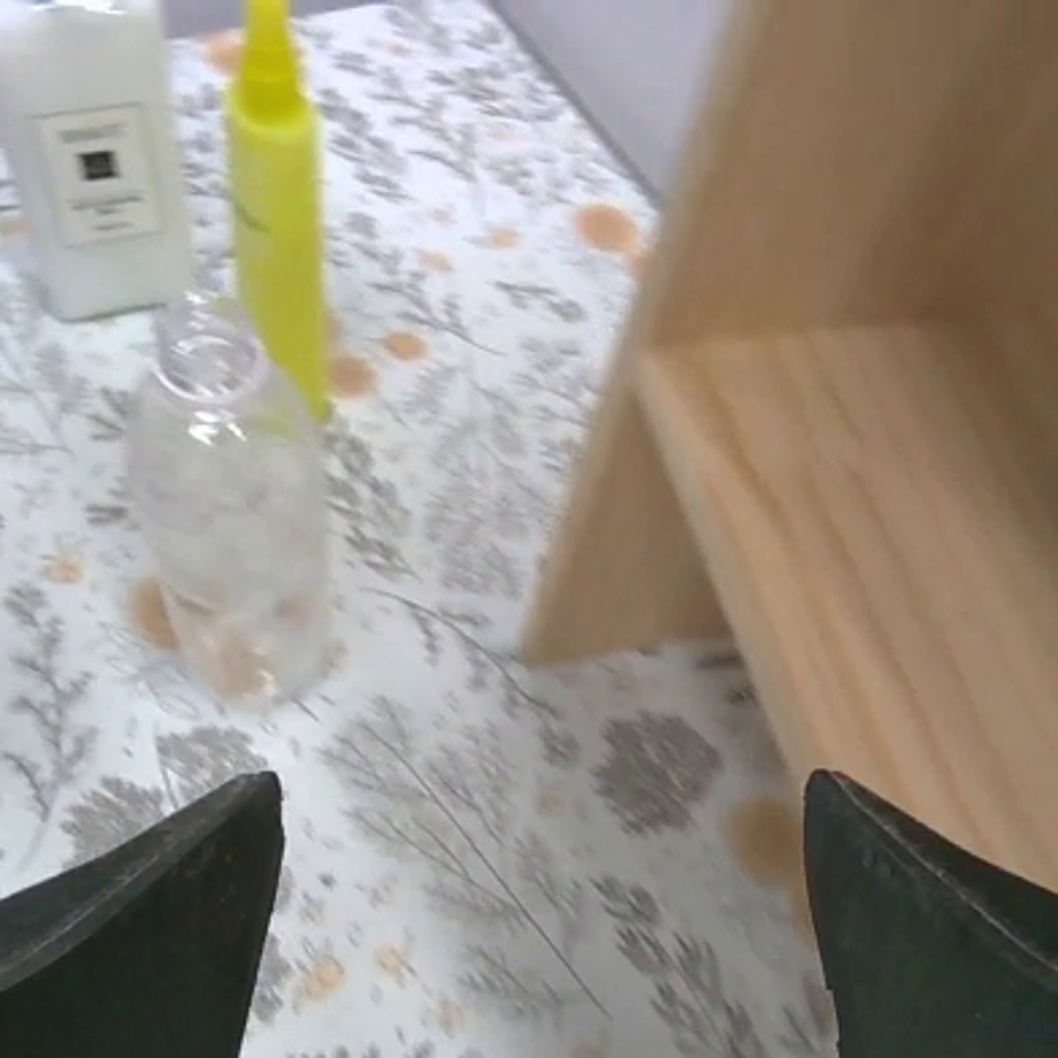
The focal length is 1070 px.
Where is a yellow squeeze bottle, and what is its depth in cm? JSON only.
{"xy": [274, 190], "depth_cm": 41.0}
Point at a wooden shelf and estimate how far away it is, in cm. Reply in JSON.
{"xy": [956, 542], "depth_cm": 29.9}
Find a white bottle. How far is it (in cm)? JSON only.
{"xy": [77, 150], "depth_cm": 46.0}
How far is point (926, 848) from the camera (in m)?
0.113
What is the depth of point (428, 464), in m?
0.541
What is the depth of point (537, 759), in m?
0.478
